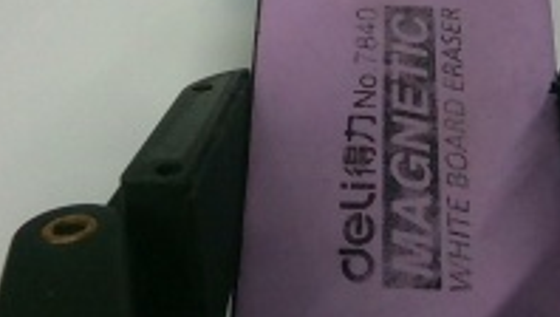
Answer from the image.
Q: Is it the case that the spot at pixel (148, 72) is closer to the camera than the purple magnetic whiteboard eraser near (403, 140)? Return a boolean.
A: False
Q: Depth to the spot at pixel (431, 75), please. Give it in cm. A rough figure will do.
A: Roughly 9 centimeters from the viewpoint.
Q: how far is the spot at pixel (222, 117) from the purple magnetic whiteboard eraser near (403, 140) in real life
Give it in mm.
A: Approximately 25 millimeters.
